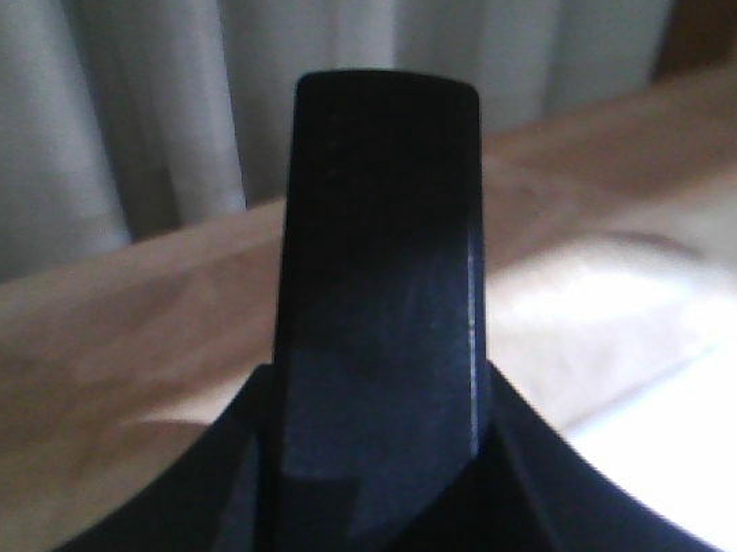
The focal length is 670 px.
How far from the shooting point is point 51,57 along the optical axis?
34.2cm

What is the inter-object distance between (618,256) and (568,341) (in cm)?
6.3

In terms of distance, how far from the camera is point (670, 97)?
0.42m

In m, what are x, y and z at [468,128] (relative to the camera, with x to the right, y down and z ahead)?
(0.016, -0.024, 0.107)

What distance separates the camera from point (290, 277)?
98 millimetres

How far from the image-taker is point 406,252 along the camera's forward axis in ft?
0.33

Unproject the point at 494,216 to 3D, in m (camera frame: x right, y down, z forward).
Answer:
(0.064, -0.031, 0.339)

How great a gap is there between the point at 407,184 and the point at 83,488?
19.0cm

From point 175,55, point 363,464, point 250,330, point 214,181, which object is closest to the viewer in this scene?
point 363,464

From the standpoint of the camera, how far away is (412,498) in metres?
0.09

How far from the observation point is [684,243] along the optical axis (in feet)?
1.07

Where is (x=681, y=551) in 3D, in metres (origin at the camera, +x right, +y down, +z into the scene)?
(0.031, 0.028, 0.069)

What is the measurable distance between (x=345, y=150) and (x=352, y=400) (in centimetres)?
3.9

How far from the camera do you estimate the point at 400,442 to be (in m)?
0.09

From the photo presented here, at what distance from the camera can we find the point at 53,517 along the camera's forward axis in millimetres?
230

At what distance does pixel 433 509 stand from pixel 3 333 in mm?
254

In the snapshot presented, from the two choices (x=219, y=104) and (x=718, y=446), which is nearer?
(x=718, y=446)

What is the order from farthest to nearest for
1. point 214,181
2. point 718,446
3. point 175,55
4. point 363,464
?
point 214,181
point 175,55
point 718,446
point 363,464

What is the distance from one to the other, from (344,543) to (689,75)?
0.45 metres

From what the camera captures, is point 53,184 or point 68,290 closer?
point 68,290

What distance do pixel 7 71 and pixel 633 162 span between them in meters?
0.33

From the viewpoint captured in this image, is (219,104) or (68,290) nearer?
(68,290)

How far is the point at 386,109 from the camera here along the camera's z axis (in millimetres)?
108
